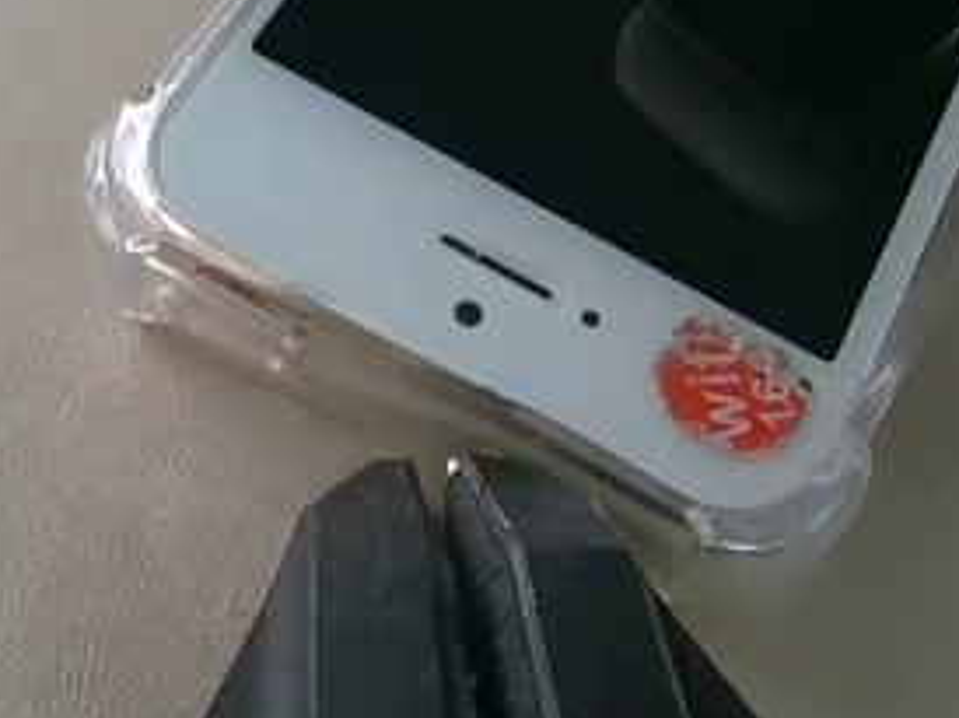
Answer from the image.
**Question:** Which way should the case at pixel (194, 288) slide to get closer to the centre of the photo, right or left?
**Answer:** right

**Question:** If something struck the case at pixel (194, 288) on its right as seen in the photo, would the case at pixel (194, 288) move toward the edge or the middle of the frame?
**Answer:** the edge

